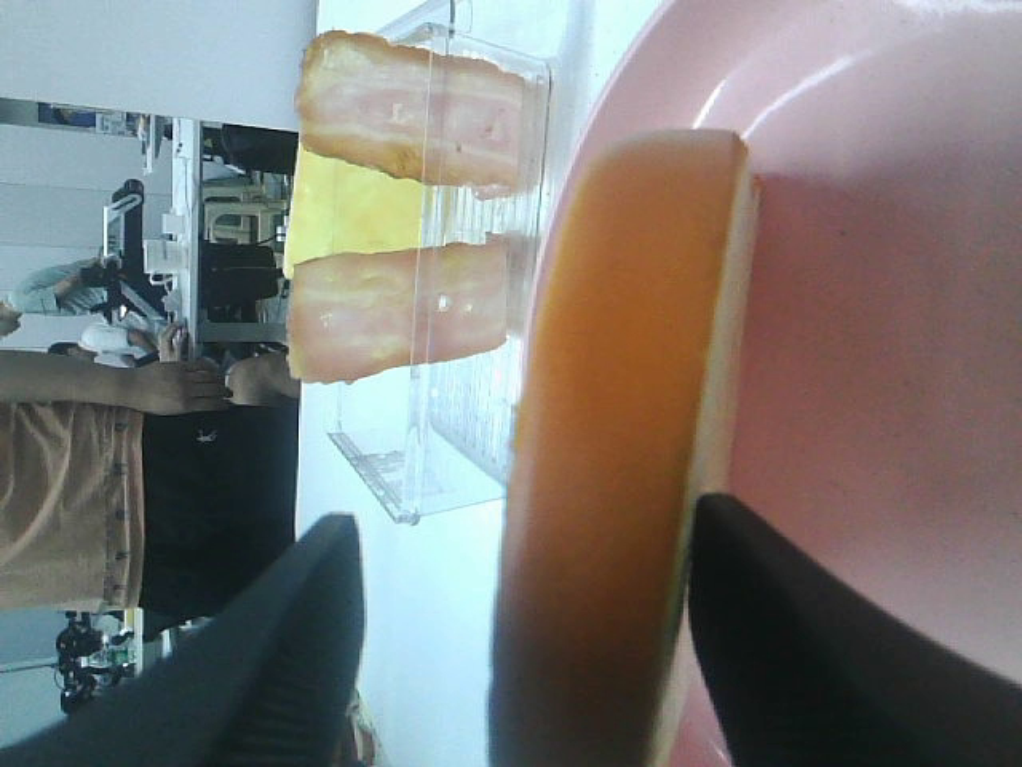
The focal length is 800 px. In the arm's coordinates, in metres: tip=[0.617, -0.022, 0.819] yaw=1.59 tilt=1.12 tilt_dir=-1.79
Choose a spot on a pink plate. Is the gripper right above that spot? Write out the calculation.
Pink plate: pixel (874, 111)
Spot straight below the gripper: (902, 484)
Offset right in the picture ≈ -0.017 m
Offset up in the picture ≈ 0.074 m
Picture right, in the arm's axes = (cos(yaw), sin(yaw)) = (cos(1.59), sin(1.59)) = (-0.019, 1.000)
Picture up, in the arm's axes = (-sin(yaw), cos(yaw)) = (-1.000, -0.019)
Move = offset right · picture right + offset up · picture up = -0.017 · (-0.019, 1.000) + 0.074 · (-1.000, -0.019) = (-0.074, -0.018) m
Goal = tip + move = (0.617, -0.022) + (-0.074, -0.018) = (0.543, -0.040) m
Length of the move = √((-0.074)² + (-0.018)²) = 0.076 m
Lined up (within 0.02 m)? 0.076 ≥ 0.02, so no
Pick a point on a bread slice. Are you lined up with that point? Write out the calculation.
Bread slice: pixel (626, 414)
Spot straight below the gripper: (902, 484)
Offset right in the picture ≈ 0.022 m, after correcting for the viewing angle (in raw pixels, the point is left of the landing spot)
Offset up in the picture ≈ 0.027 m
Picture right, in the arm's axes = (cos(yaw), sin(yaw)) = (cos(1.59), sin(1.59)) = (-0.019, 1.000)
Picture up, in the arm's axes = (-sin(yaw), cos(yaw)) = (-1.000, -0.019)
Move = offset right · picture right + offset up · picture up = 0.022 · (-0.019, 1.000) + 0.027 · (-1.000, -0.019) = (-0.027, 0.021) m
Goal = tip + move = (0.617, -0.022) + (-0.027, 0.021) = (0.590, -0.001) m
Length of the move = √((-0.027)² + 0.021²) = 0.034 m
Lined up (within 0.02 m)? 0.034 ≥ 0.02, so no
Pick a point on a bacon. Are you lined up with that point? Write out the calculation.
Bacon: pixel (371, 96)
Spot straight below the gripper: (902, 484)
Offset right in the picture ≈ -0.167 m
Offset up in the picture ≈ 0.094 m
Picture right, in the arm's axes = (cos(yaw), sin(yaw)) = (cos(1.59), sin(1.59)) = (-0.019, 1.000)
Picture up, in the arm's axes = (-sin(yaw), cos(yaw)) = (-1.000, -0.019)
Move = offset right · picture right + offset up · picture up = -0.167 · (-0.019, 1.000) + 0.094 · (-1.000, -0.019) = (-0.091, -0.169) m
Goal = tip + move = (0.617, -0.022) + (-0.091, -0.169) = (0.526, -0.191) m
Length of the move = √((-0.091)² + (-0.169)²) = 0.192 m
Lined up (within 0.02 m)? 0.192 ≥ 0.02, so no
